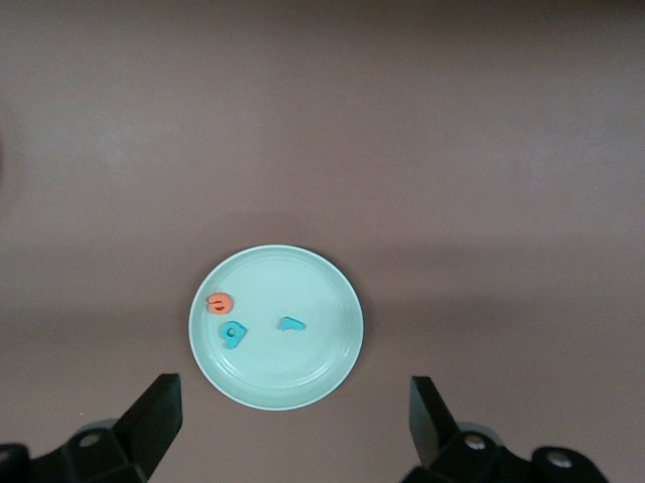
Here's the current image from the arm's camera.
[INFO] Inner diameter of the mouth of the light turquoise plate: 18.9 cm
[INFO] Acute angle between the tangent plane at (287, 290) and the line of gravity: 89°
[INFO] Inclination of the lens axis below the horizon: 82°
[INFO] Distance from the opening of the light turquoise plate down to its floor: 2.0 cm
